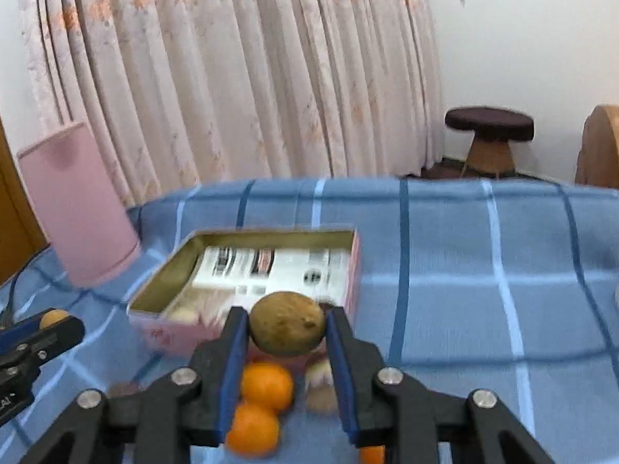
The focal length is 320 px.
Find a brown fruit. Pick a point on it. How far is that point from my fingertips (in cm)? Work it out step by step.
Where the fingertips would meet: pixel (287, 324), depth ≈ 12.9 cm
Brown fruit: pixel (288, 323), depth ≈ 11.0 cm
Forward = object depth − fingertip depth = 11.0 − 12.9 = -1.9 cm
Right of the fingertips ≈ 0.0 cm
Down from the fingertips ≈ -0.6 cm
Total distance = √(forward² + right² + down²) = √((-1.9)² + 0.0² + (-0.6)²) = 2.0 cm
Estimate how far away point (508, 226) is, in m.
0.29
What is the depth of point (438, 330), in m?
0.24
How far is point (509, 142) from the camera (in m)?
1.90
